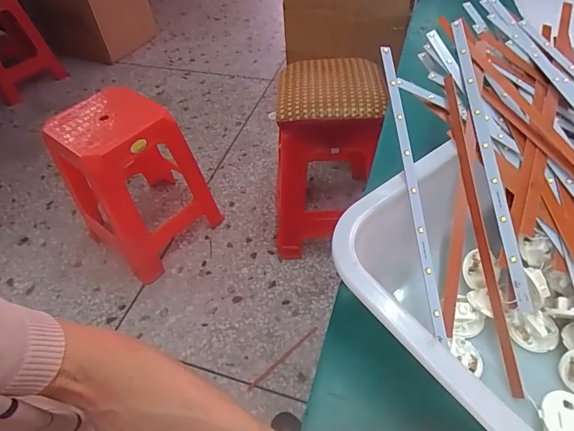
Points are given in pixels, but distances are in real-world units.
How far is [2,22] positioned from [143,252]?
1.827 meters

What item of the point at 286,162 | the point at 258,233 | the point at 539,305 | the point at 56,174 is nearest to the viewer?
the point at 539,305

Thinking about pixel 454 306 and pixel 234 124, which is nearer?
pixel 454 306

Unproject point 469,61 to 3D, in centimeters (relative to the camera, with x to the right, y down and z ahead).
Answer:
(17.0, -14.4, 36.5)

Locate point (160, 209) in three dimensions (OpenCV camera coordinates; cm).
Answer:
(-49.7, -2.3, 153.0)

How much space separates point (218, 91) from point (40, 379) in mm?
2003

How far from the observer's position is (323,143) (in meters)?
1.007

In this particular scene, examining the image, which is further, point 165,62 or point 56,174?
point 165,62

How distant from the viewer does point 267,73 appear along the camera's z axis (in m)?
2.207

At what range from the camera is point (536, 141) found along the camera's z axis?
33.7 centimetres

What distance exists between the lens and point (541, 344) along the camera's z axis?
315 millimetres

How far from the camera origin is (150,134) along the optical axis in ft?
3.516

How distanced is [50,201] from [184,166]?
769 mm

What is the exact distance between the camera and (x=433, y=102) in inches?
14.65

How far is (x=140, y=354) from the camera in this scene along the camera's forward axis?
0.300 metres

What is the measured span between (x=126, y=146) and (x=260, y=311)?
61.4 centimetres

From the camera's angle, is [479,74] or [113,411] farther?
[479,74]

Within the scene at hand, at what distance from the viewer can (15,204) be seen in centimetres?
159.8

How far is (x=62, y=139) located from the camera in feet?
3.646

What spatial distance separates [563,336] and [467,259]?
0.090m

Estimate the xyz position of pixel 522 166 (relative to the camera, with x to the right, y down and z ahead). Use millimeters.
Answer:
(203, -42, 337)

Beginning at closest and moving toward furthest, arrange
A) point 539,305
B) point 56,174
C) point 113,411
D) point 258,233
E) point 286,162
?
point 113,411
point 539,305
point 286,162
point 258,233
point 56,174

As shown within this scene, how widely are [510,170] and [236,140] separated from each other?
5.044 feet
